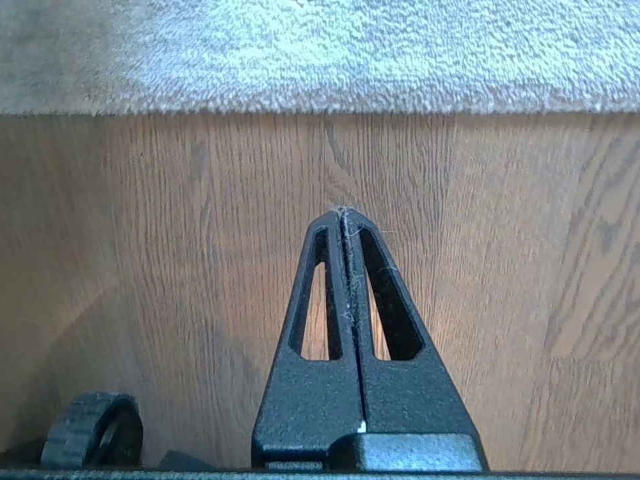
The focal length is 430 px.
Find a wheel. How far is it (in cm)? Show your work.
Pixel: (92, 427)
Endpoints: (49, 431), (143, 431)
Span in the image = 143 - 49 = 94 px
Physical span: about 10.9 cm
Depth = focal length * physical span / span in the image = 430 * 10.9 / 94 = 49.9 cm
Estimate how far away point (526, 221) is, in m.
0.418
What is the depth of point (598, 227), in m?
0.412
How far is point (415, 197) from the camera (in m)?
0.424
